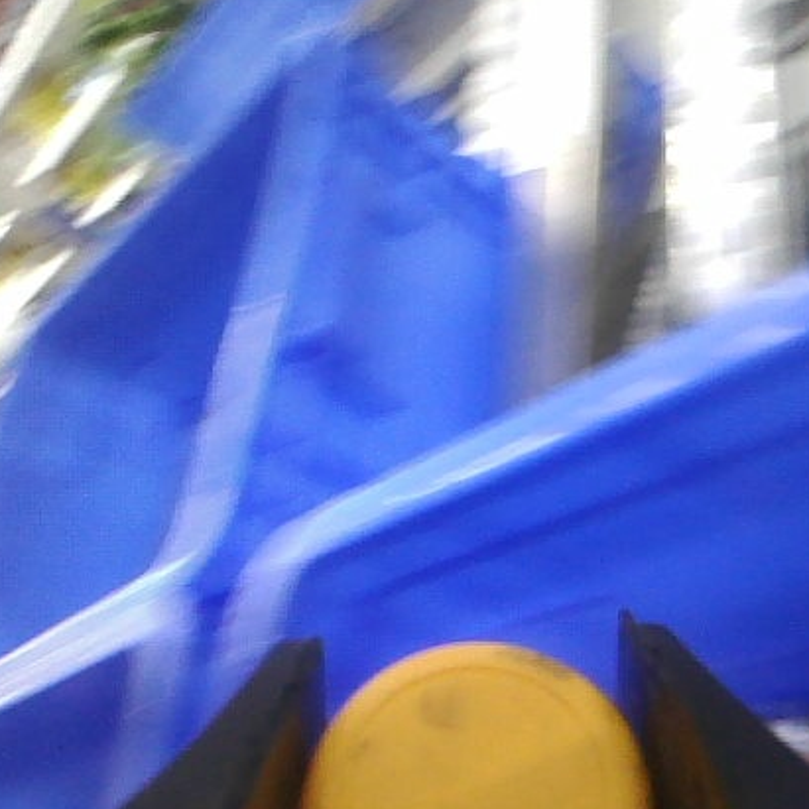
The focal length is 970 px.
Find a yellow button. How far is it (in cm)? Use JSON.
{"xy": [479, 798], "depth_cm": 9.8}
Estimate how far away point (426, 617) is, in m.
0.32
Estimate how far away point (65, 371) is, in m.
0.79
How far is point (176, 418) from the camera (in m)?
0.85
